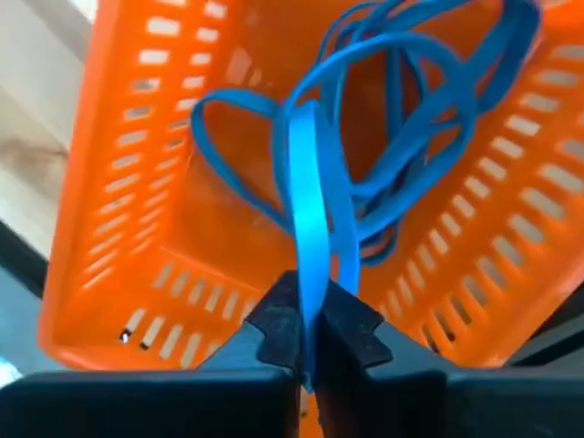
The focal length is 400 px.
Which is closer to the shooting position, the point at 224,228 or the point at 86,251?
the point at 86,251

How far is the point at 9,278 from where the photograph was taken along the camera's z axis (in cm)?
17.9

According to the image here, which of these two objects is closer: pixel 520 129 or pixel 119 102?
pixel 119 102

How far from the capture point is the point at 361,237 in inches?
5.11

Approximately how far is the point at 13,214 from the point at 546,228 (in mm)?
191

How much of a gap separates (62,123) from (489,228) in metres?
0.149

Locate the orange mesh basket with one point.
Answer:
(152,183)

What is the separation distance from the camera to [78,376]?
0.033 m

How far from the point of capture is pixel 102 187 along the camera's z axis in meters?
0.098

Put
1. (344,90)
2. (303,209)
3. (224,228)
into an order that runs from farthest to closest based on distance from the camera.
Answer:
(224,228)
(344,90)
(303,209)

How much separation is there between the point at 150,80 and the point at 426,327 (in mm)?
107

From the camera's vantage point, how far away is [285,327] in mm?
70

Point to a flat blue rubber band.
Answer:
[308, 207]

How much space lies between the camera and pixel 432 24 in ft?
0.385

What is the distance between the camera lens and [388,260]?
14.7cm

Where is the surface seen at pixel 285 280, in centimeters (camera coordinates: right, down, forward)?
(-0.2, 1.5, 9.4)

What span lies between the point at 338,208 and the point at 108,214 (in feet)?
0.211

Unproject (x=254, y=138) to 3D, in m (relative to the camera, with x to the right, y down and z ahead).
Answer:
(-0.013, -0.028, 0.137)

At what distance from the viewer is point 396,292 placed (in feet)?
0.482
